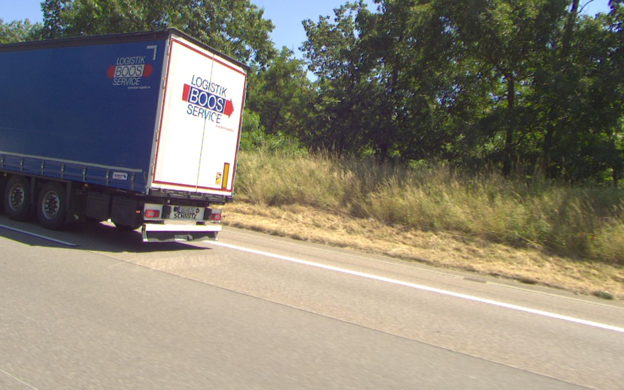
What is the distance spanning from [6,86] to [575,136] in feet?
72.1

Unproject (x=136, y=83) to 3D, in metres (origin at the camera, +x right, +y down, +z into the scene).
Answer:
(-3.34, -2.05, 8.99)

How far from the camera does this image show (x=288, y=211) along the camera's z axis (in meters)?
17.4

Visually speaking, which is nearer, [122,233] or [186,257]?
[186,257]

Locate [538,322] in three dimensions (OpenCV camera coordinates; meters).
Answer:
(3.48, 1.90, 7.86)

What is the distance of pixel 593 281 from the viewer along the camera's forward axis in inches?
488

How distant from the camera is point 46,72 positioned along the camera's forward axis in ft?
33.9

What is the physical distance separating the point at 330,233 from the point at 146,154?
8.03m

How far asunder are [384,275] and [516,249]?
5.53 meters

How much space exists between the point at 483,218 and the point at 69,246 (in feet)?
38.3

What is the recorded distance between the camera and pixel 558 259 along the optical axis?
1352 cm

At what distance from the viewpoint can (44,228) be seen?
33.7ft

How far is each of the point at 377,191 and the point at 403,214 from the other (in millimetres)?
1515

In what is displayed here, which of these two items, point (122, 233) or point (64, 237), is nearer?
point (64, 237)

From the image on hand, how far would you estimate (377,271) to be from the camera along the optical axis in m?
11.1

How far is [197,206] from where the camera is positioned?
10.6 metres

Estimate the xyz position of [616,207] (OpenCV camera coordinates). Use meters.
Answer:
(8.74, 0.33, 14.75)

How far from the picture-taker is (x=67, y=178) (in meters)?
9.77

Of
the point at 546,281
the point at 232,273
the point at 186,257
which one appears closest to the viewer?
the point at 232,273

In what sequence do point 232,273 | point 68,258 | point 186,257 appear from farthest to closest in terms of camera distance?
point 186,257 > point 232,273 > point 68,258

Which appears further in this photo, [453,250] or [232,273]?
[453,250]

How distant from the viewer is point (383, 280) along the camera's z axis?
9758 millimetres

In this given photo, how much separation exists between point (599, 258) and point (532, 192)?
342 centimetres
